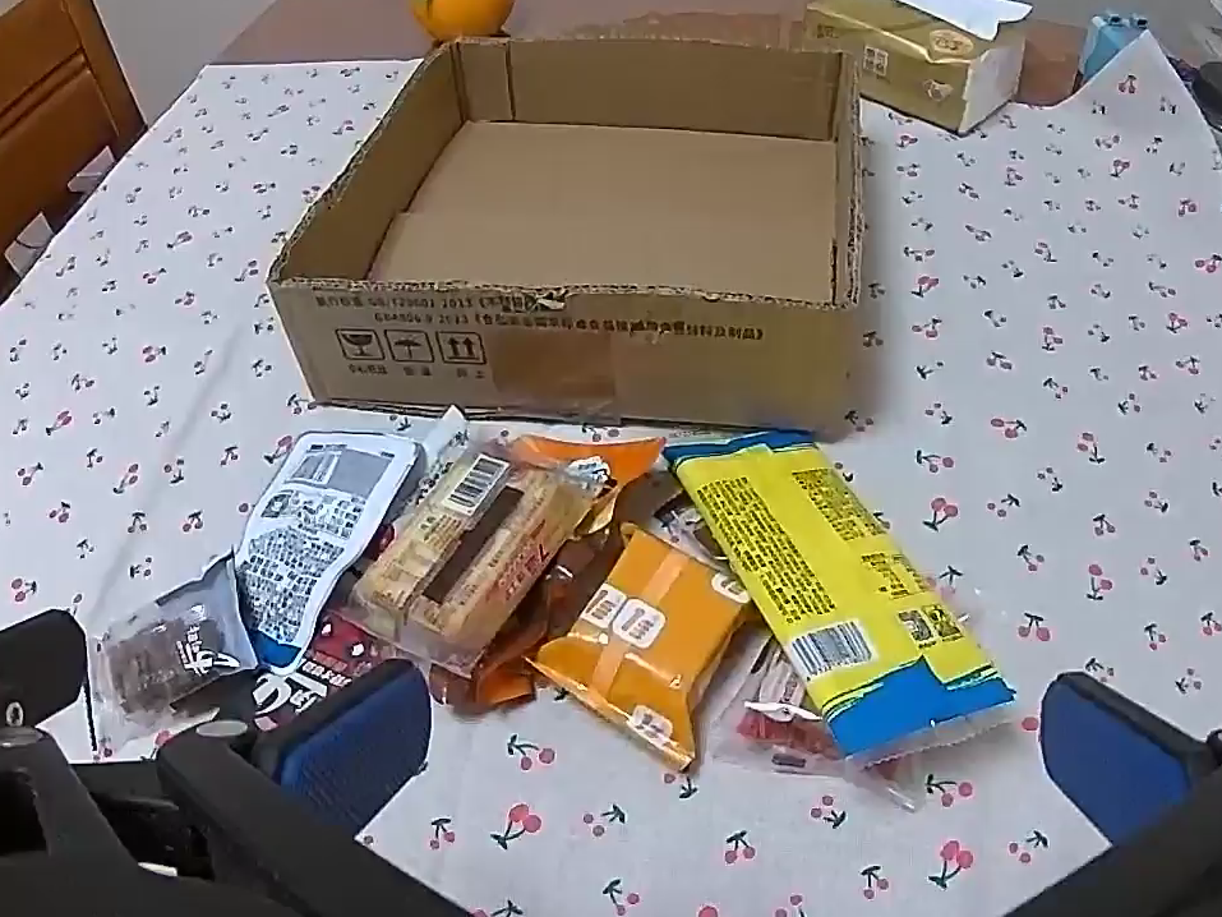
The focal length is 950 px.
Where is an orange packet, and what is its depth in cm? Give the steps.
Location: (646, 641)
Edges: (606, 718), (713, 568)
Size in the image = sqrt((713 - 606)^2 + (718 - 568)^2) = 184 px
Actual size ≈ 6.7 cm
Depth = focal length * actual size / size in the image = 950 * 6.7 / 184 = 34.6 cm
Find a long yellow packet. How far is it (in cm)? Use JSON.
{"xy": [895, 676], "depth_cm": 30.1}
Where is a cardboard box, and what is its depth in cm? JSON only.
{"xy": [568, 226], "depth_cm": 49.9}
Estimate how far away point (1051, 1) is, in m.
1.332
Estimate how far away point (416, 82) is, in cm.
49.2
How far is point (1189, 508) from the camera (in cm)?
41.0
